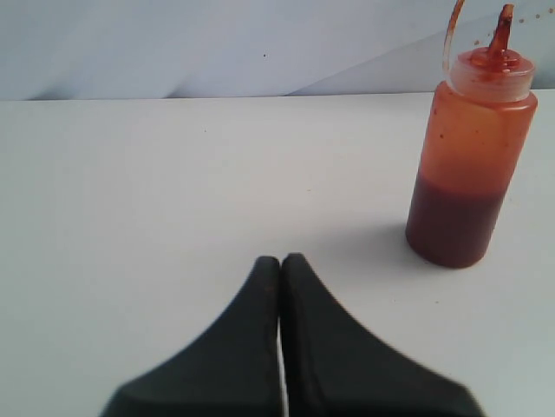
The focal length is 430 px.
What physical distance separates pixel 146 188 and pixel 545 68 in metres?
0.680

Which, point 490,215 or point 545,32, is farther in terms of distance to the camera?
point 545,32

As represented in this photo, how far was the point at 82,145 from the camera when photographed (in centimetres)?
56.1

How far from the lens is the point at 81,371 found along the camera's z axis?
295 millimetres

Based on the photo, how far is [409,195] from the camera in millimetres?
468

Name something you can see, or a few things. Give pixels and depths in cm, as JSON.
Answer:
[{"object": "bottle", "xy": [469, 148], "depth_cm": 31.6}]

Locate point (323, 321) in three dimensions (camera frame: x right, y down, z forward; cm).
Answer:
(0.9, 2.6, 8.3)

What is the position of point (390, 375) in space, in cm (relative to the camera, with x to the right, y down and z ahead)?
(1.7, 2.8, 6.4)

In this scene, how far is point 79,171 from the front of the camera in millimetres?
508

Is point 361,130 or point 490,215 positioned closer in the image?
point 490,215

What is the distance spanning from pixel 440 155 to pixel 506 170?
0.159 ft

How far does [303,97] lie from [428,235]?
38.8 cm

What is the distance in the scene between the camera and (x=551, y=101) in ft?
2.193

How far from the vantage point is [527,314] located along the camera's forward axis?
33.3 centimetres

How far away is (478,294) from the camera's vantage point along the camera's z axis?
35.0 centimetres

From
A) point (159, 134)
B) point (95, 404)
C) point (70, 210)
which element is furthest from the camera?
point (159, 134)

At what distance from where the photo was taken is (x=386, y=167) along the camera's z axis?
1.696ft

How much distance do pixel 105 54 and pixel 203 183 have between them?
12.09 inches
